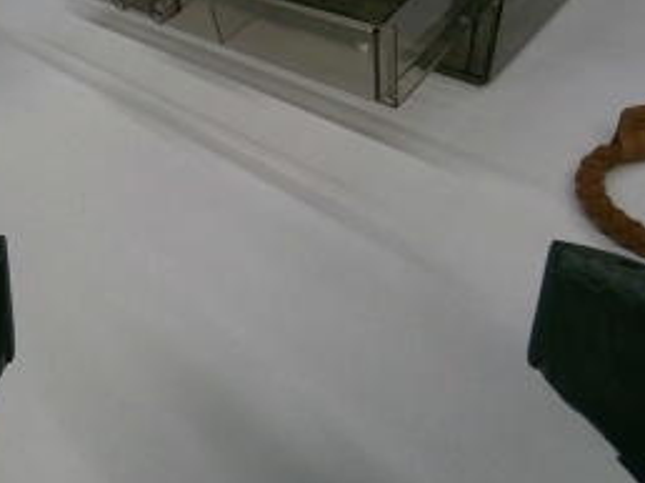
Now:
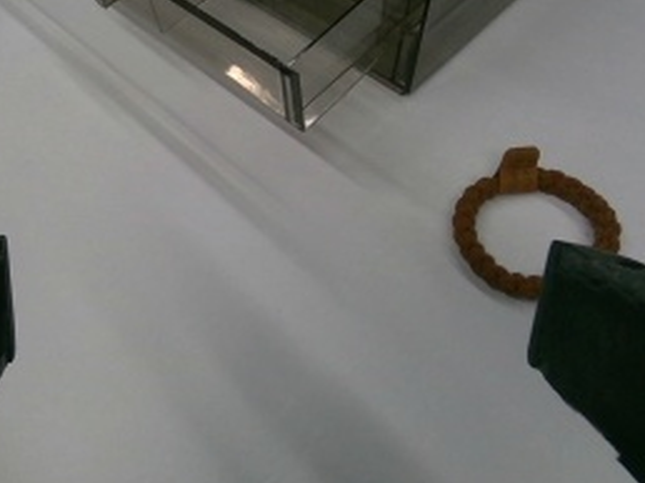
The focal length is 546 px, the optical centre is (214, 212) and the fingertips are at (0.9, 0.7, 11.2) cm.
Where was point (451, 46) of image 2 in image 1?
[523, 32]
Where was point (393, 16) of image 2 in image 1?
out of view
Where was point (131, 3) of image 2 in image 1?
[187, 19]
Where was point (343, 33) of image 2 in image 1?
[419, 8]
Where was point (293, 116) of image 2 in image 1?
[386, 89]
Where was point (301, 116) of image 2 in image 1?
[395, 89]
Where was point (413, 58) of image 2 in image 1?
[493, 38]
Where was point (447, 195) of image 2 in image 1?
[560, 170]
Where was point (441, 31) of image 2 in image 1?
[517, 8]
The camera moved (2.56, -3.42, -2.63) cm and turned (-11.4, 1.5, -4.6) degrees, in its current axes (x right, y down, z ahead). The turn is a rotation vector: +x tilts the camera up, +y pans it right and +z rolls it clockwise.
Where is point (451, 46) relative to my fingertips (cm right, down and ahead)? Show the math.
In image 1: (523, 32)
Lens distortion: small
Corrected for the turn = (523, 32) rotated by (11.4, -1.5, 4.6) degrees = (549, -67)
Parallax in y = -67 − 46 = -113 px
Pixels from centre = -67 − 212 = -279 px
Depth = (focal length × move down − pixels from centre × move ahead) / parallax = (546 × (-3.42) − (-279) × (-2.63)) / (-113) = (-1867.32 − 733.77) / (-113) = -2601.09 / (-113) = 23.0 cm
Right of the camera ≈ 10.1 cm
Down from the camera ≈ -7.1 cm
Offset = (right, down, depth) − fingertips = (10.1, -7.1, 23.0) − (0.9, 0.7, 11.2) = (9.2, -7.8, 11.8) cm
Between the fingers? no
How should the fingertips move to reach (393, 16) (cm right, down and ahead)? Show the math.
In image 1: out of view, so can't triangulate
Estimated depth ≈ 19.1 cm
Right of the camera = (x − centre x) × depth / focal length = (393 − 214) × 19.1 / 546 = 6.3 cm
Down from the camera = (y − centre y) × depth / focal length = (16 − 212) × 19.1 / 546 = -6.9 cm
Offset = (right, down, depth) − fingertips = (6.3, -6.9, 19.1) − (0.9, 0.7, 11.2) = (5.4, -7.6, 7.9) cm
Between the fingers? no
